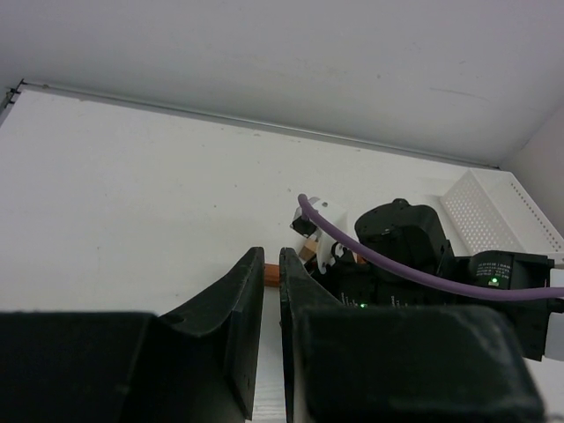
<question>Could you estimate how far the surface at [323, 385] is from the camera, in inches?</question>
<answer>1.2 inches</answer>
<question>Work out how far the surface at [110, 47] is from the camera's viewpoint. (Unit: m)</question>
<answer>0.622 metres</answer>
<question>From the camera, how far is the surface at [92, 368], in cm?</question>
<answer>3.1 centimetres</answer>
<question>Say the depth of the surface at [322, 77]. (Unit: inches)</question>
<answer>28.3 inches</answer>
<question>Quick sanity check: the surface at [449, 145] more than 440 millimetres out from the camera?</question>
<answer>Yes</answer>
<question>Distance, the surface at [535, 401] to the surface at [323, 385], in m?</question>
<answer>0.018 metres</answer>
